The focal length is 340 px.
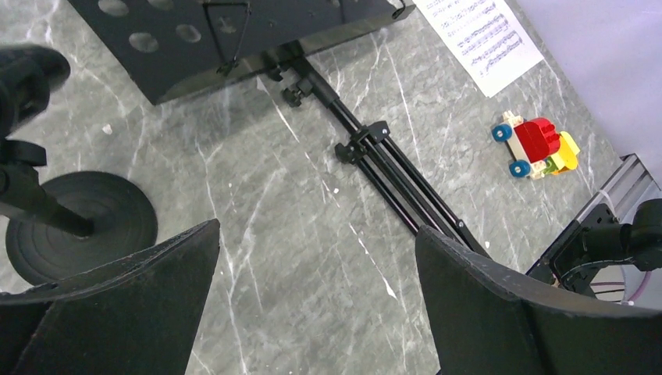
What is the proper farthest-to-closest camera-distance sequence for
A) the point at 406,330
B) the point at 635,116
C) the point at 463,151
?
the point at 635,116
the point at 463,151
the point at 406,330

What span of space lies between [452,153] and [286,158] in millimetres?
260

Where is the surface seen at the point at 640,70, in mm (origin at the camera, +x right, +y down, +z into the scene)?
(582, -223, 626)

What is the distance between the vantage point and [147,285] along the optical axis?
0.090m

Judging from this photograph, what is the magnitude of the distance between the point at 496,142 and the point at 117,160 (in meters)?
0.538

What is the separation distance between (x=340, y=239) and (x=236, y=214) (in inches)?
4.96

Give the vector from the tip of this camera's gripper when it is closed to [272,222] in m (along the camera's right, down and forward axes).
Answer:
(-0.059, 0.020, 0.236)

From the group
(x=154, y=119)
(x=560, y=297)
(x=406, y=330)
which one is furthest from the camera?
(x=406, y=330)

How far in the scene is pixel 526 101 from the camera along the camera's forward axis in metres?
0.615

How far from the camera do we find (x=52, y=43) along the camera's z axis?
13.73 inches

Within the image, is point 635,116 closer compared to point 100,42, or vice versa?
point 100,42

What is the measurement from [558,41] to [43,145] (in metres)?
0.887

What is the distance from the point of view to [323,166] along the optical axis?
427 mm

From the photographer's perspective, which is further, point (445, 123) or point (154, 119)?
point (445, 123)

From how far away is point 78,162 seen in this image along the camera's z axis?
329 mm

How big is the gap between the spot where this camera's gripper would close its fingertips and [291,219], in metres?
0.248

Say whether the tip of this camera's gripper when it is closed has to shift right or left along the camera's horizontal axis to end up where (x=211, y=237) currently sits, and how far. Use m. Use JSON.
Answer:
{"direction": "left", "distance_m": 0.043}

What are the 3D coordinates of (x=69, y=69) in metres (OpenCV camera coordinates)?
(-0.171, -0.079, 0.218)

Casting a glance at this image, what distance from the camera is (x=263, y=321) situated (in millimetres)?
354

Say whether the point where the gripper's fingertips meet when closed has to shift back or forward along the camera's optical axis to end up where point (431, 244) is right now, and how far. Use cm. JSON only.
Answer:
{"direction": "back", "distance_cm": 2.3}

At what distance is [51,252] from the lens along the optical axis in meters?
0.293

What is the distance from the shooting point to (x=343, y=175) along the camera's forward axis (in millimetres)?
434

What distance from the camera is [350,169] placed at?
1.443ft

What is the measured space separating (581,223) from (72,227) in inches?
27.99

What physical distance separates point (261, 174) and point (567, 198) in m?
0.533

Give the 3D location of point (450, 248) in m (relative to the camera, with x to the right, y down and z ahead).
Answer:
(0.040, 0.019, 0.111)

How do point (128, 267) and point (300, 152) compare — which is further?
point (300, 152)
